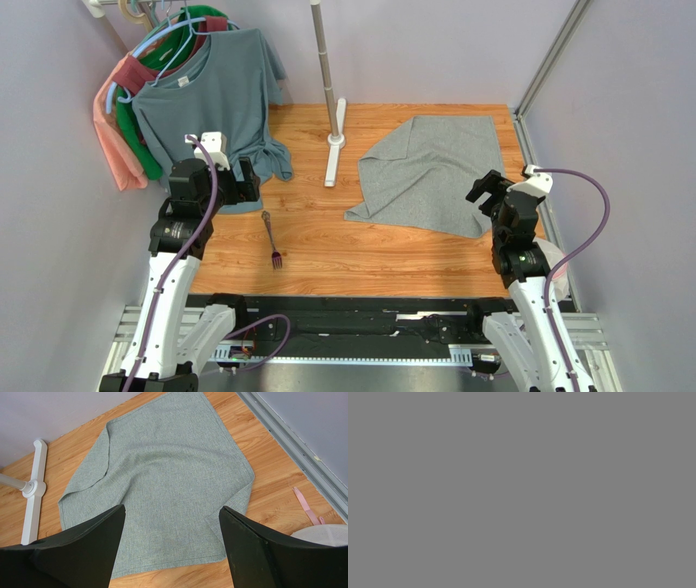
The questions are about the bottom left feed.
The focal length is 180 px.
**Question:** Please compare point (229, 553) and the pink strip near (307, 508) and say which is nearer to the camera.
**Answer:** point (229, 553)

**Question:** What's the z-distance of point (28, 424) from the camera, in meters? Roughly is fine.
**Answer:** Looks like 0.53 meters.

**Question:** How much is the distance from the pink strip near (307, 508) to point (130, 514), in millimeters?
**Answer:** Roughly 340 millimeters in a straight line.

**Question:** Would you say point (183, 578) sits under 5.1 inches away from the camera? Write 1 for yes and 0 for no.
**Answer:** 0

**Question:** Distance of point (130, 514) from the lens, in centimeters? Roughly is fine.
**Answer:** I'd say 39 centimeters.

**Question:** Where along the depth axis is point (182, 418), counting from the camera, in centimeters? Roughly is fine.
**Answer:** Point (182, 418) sits about 46 centimeters away.

